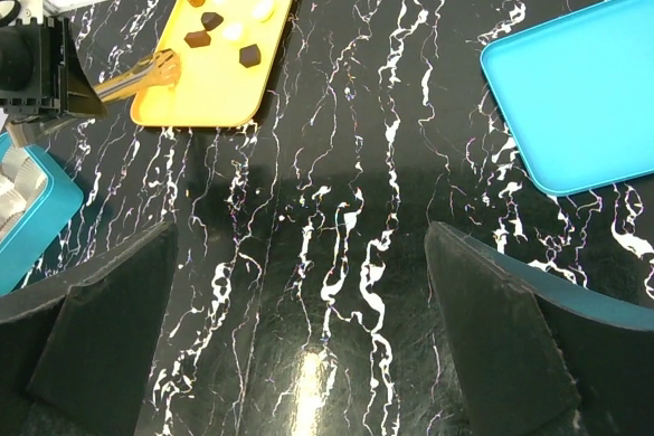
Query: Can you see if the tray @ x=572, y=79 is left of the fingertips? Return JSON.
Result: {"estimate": false}
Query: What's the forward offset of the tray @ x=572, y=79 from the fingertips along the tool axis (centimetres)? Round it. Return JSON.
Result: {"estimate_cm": 27}
